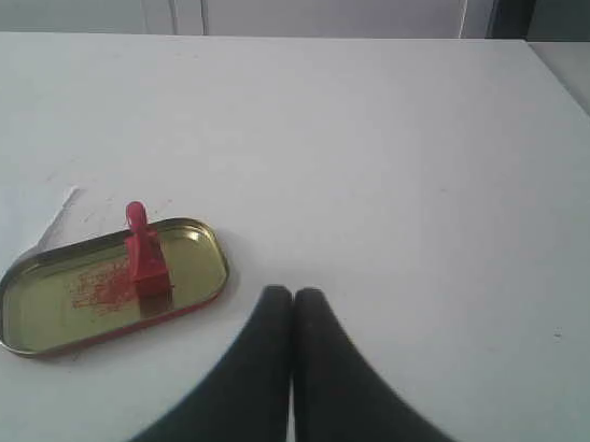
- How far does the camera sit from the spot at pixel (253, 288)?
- Depth: 13.7 in.
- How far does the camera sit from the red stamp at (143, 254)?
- Depth: 13.7 in.
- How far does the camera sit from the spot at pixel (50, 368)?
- Depth: 12.1 in.
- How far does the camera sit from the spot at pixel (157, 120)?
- Depth: 20.2 in.
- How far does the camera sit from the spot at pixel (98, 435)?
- Depth: 10.9 in.
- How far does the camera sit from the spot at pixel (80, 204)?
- Depth: 16.4 in.
